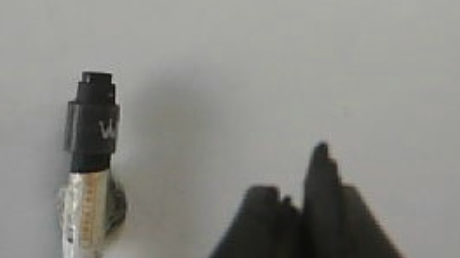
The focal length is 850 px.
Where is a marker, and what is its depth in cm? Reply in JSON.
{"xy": [87, 204], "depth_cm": 35.9}
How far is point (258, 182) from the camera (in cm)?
38.8
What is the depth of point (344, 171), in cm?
39.0
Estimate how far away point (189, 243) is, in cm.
38.7
